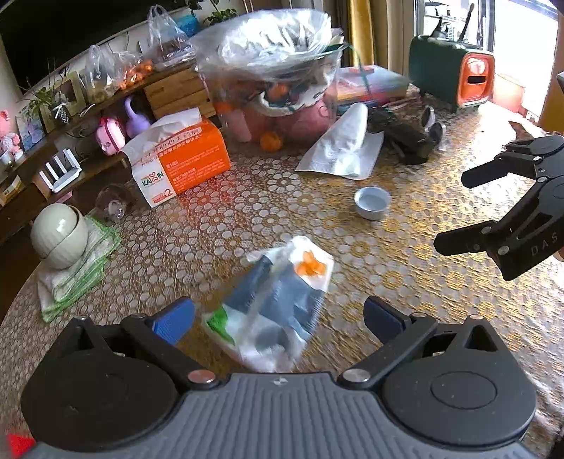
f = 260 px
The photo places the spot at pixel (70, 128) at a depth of 102.5 centimeters.
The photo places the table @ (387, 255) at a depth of 24.4 centimeters.
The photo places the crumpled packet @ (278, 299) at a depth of 18.6 centimeters.
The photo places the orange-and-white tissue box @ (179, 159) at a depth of 31.5 centimeters.
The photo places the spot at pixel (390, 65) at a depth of 122.7 centimeters.
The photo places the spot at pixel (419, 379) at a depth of 5.4 centimeters.
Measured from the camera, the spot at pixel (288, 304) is 19.3 centimeters away.
